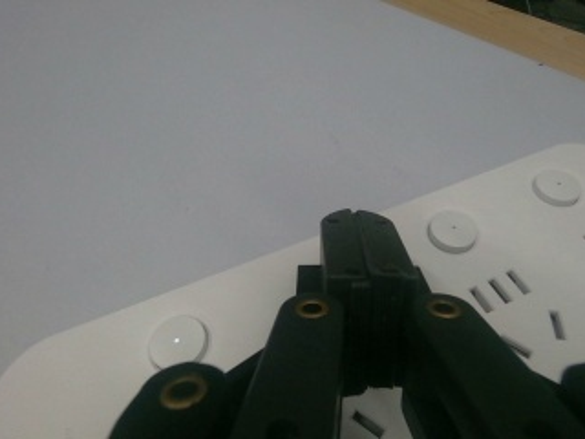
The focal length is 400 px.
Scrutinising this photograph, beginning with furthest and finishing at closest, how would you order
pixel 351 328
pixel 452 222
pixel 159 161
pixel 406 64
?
1. pixel 406 64
2. pixel 159 161
3. pixel 452 222
4. pixel 351 328

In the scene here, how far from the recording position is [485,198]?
12.7 cm

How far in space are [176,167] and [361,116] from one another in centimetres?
9.7

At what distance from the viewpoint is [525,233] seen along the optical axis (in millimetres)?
118

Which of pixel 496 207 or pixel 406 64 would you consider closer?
pixel 496 207

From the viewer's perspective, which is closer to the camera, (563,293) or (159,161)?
(563,293)

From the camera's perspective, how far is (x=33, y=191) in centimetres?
18.6

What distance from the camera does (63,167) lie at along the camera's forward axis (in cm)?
19.5

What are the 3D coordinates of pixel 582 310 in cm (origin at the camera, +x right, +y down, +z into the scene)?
(7.7, 2.4, 10.1)

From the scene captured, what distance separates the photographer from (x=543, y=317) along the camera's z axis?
101 mm

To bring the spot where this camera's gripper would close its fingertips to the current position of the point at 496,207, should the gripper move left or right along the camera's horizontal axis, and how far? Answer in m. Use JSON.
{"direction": "right", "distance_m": 0.052}

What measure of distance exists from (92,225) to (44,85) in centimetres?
12.4

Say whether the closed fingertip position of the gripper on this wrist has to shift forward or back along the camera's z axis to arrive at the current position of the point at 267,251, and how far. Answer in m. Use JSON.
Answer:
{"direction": "forward", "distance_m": 0.046}

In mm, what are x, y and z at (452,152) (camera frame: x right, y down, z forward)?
(77, -32, 187)

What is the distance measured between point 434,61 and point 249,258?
0.171m

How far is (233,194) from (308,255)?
2.78 inches

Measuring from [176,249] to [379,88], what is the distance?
0.466ft

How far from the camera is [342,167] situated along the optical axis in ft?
0.607

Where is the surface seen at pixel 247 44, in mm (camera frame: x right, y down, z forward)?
(-29, -114, 259)

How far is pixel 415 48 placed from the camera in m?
0.247

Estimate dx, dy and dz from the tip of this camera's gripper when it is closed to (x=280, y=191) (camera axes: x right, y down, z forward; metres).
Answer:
(-0.019, -0.019, 0.066)

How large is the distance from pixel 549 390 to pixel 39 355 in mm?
113

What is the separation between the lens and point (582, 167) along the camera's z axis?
5.23 inches

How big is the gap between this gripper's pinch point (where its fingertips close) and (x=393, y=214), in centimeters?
2.4

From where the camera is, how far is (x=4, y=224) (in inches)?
6.87

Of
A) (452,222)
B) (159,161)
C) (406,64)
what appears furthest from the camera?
(406,64)

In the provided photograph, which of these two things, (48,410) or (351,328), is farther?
(48,410)
